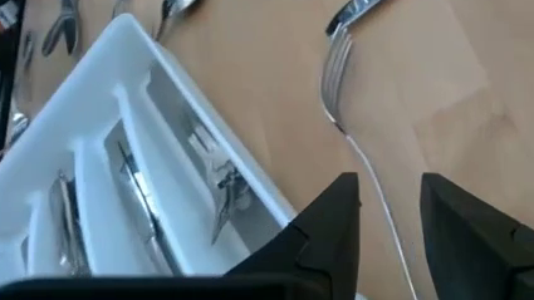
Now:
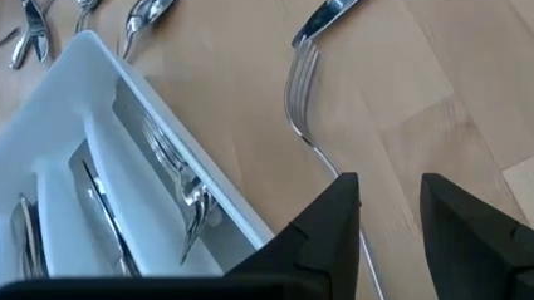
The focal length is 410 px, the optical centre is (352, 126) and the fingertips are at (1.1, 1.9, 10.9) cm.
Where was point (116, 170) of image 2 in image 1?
[149, 150]
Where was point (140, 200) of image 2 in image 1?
[172, 181]
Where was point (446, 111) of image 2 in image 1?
[481, 103]
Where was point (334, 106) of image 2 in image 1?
[367, 95]
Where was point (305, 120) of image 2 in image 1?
[338, 108]
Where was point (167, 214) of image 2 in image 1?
[198, 196]
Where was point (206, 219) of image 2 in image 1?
[236, 202]
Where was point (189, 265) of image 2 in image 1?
[219, 246]
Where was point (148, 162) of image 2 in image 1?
[181, 145]
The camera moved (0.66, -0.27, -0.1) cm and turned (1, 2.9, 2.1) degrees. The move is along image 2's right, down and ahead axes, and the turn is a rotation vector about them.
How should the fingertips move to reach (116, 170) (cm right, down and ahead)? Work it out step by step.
In image 1: (149, 150)
Lens distortion: small
Corrected for the turn = (149, 150) rotated by (-1, -2.9, -2.1) degrees = (123, 166)
Disparity in x = 123 - 116 = 7 px, too small to triangulate
Estimated depth ≈ 28.2 cm
Right of the camera ≈ -16.4 cm
Down from the camera ≈ 3.0 cm
Offset = (right, down, depth) - fingertips = (-16.4, 3.0, 28.2) - (1.1, 1.9, 10.9) = (-17.5, 1.1, 17.3) cm
Would the fingertips close on that exact spot? no
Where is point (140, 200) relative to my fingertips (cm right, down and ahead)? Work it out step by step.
In image 1: (172, 181)
Lens distortion: small
Corrected for the turn = (172, 181) rotated by (-1, -2.9, -2.1) degrees = (148, 197)
Disparity in x = 148 - 140 = 8 px, too small to triangulate
Estimated depth ≈ 26.4 cm
Right of the camera ≈ -13.8 cm
Down from the camera ≈ 4.8 cm
Offset = (right, down, depth) - fingertips = (-13.8, 4.8, 26.4) - (1.1, 1.9, 10.9) = (-14.9, 2.9, 15.5) cm
Would the fingertips close on that exact spot? no
